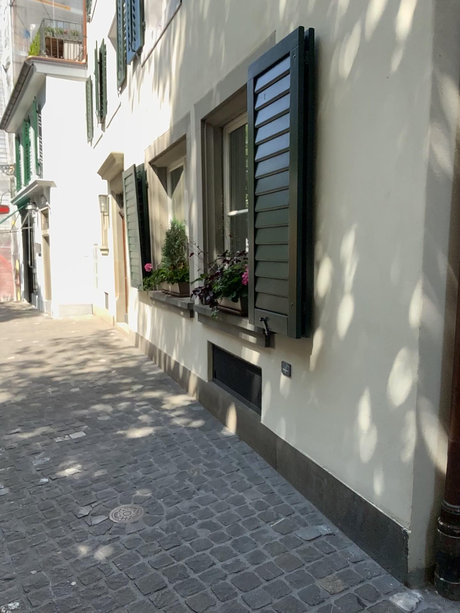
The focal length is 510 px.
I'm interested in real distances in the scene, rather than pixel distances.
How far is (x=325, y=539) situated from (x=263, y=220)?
65.7 inches

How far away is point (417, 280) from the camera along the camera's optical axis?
6.40 feet

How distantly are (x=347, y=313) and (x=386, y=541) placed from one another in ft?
3.25

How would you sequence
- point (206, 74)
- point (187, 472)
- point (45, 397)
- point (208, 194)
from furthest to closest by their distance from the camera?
point (45, 397) → point (208, 194) → point (206, 74) → point (187, 472)

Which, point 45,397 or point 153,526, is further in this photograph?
point 45,397

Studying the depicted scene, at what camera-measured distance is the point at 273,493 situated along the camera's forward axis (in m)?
2.86

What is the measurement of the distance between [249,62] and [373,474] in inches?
99.7

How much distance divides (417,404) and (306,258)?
978 mm

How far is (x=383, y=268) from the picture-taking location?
7.02 ft

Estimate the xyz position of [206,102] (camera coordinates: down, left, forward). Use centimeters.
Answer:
(-159, 20, 403)

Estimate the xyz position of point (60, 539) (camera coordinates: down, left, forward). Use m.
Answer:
(1.15, 0.84, 2.52)

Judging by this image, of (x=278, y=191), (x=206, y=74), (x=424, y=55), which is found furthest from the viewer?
(x=206, y=74)

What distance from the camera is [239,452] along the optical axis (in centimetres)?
345

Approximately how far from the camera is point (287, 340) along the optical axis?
2896mm

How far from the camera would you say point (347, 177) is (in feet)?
7.68

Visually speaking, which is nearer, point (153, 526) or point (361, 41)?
point (361, 41)

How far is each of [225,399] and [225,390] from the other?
0.08 metres

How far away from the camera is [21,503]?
2895mm

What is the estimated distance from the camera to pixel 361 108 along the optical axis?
7.28 ft

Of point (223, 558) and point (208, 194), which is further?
point (208, 194)

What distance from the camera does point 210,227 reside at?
4.38m

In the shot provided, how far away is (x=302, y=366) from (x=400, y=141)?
1299 mm

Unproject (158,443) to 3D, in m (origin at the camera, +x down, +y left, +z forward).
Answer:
(0.99, 0.52, 3.67)
